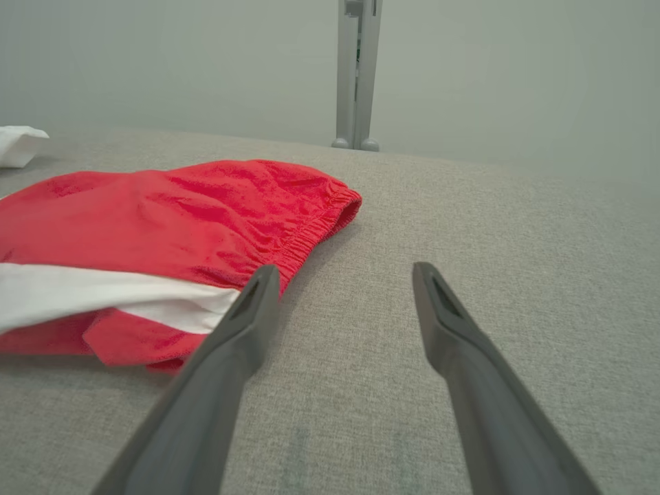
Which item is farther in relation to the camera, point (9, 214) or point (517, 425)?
point (9, 214)

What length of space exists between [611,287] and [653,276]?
0.159 feet

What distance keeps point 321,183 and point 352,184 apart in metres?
0.078

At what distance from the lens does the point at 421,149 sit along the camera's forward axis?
0.732m

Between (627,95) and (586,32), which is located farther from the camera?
(627,95)

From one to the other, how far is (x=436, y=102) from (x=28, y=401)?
2.351ft

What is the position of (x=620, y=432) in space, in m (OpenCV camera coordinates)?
(0.146, 0.094, 0.163)

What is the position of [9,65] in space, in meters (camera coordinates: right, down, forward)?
(-0.730, -0.414, 0.733)

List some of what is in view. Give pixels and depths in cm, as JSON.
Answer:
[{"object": "shorts", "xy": [120, 226], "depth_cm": 18.8}]

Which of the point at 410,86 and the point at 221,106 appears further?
the point at 221,106

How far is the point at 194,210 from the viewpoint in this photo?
0.689 feet

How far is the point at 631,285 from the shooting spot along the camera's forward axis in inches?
9.49

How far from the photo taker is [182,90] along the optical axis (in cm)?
71.8

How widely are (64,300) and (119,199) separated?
87 mm

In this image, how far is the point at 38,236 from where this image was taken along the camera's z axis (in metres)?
0.179

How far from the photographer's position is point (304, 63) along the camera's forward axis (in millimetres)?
650

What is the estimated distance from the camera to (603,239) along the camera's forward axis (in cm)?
28.3

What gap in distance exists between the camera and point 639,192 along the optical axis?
14.53 inches
